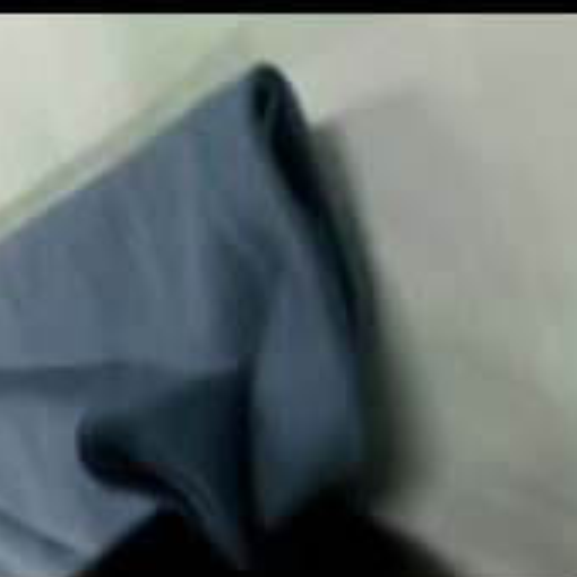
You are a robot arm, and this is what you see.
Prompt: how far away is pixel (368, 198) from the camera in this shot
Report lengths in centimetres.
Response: 13.1cm.

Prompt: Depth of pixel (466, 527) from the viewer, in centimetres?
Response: 14.3cm.

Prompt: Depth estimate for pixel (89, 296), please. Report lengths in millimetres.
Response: 191mm.

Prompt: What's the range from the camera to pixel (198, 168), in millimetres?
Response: 153mm.

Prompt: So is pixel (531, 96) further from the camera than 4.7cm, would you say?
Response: Yes.

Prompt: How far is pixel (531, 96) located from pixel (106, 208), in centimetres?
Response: 10.4cm.

